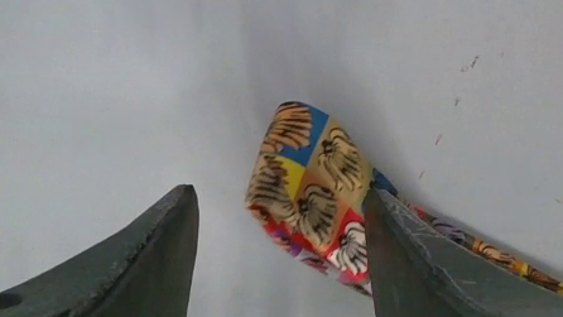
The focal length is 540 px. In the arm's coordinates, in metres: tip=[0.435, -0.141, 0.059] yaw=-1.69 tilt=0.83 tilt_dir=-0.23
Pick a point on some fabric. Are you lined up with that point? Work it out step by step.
Fabric: pixel (316, 176)
Where the gripper would land if lowered vertically: (275, 199)
Gap right in the picture ~ 0.012 m
Gap up in the picture ~ 0.006 m
Picture right, in the arm's axes = (cos(yaw), sin(yaw)) = (cos(-1.69), sin(-1.69)) = (-0.119, -0.993)
Picture up, in the arm's axes = (-sin(yaw), cos(yaw)) = (0.993, -0.119)
Move = gap right * picture right + gap up * picture up = 0.012 * (-0.119, -0.993) + 0.006 * (0.993, -0.119) = (0.005, -0.013) m
Goal = tip + move = (0.435, -0.141) + (0.005, -0.013) = (0.440, -0.154) m
Distance to move = sqrt(0.005**2 + (-0.013)**2) = 0.014 m
Lined up (within 0.02 m)? 0.014 < 0.02, so yes
